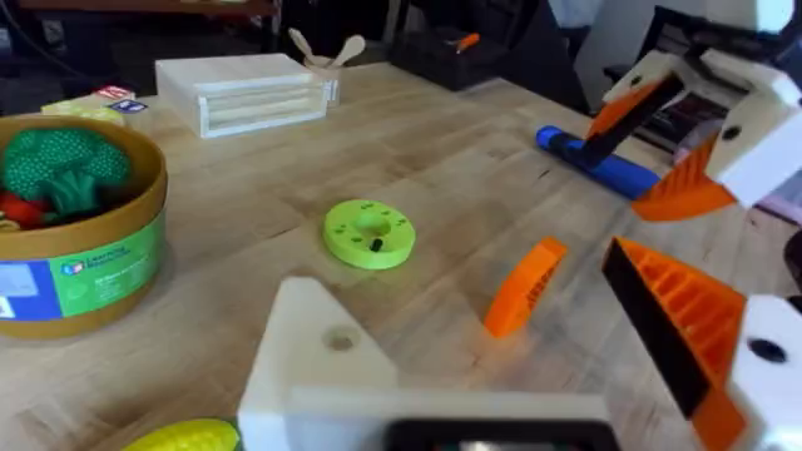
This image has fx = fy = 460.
Does the width of the lime-green disc exceed 37 mm?
Yes.
Distance from camera: which is greater, the bucket or the blue screwdriver? Reply in plain English.
As for the bucket and the blue screwdriver, the farther away is the blue screwdriver.
